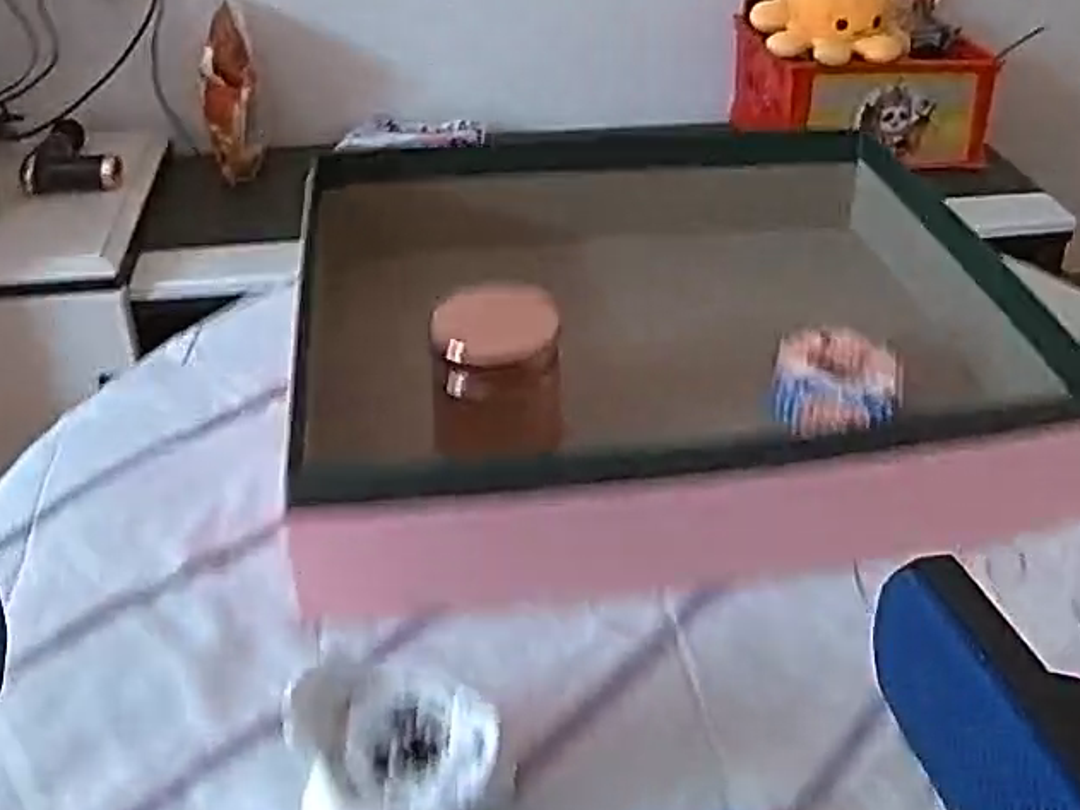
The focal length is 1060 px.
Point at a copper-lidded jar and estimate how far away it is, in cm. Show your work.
Location: (498, 334)
Endpoints: (437, 371), (559, 369)
Apparent span = √((559 - 437)² + (371 - 369)²) = 122 px
Actual span ≈ 4.1 cm
Distance from the camera = focal length × actual span / apparent span = 1060 × 4.1 / 122 = 35.6 cm
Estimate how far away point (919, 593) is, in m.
0.097
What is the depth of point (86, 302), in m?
1.126
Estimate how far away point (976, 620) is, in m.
0.090
